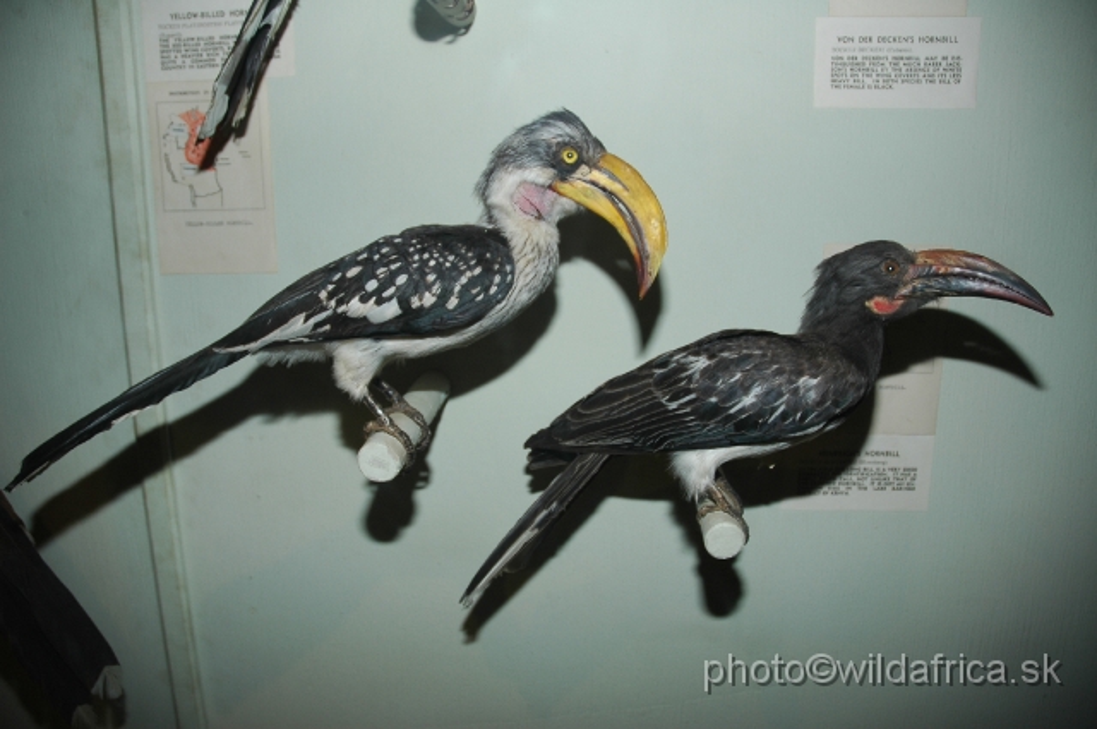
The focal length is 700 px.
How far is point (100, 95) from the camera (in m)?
0.495
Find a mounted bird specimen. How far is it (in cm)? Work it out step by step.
Position in the image: (749, 385)
Edge pixels: (461, 601), (991, 261)
Size in the image = √((991 − 461)² + (601 − 261)²) = 630 px
Physical size ≈ 37.6 cm
Distance = focal length × physical size / size in the image = 700 × 37.6 / 630 = 41.8 cm
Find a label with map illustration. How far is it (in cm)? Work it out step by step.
Position in the image: (209, 187)
Edge pixels: (182, 83), (233, 271)
Size in the image = √((233 − 182)² + (271 − 83)²) = 195 px
Physical size ≈ 13.9 cm
Distance = focal length × physical size / size in the image = 700 × 13.9 / 195 = 49.9 cm
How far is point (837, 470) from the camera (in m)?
0.525
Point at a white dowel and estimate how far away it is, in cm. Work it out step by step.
Position in the image: (389, 448)
Edge pixels: (367, 477), (443, 376)
Size in the image = √((443 − 367)² + (477 − 376)²) = 126 px
Physical size ≈ 7.2 cm
Distance = focal length × physical size / size in the image = 700 × 7.2 / 126 = 40.0 cm
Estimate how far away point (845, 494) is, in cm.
53.1
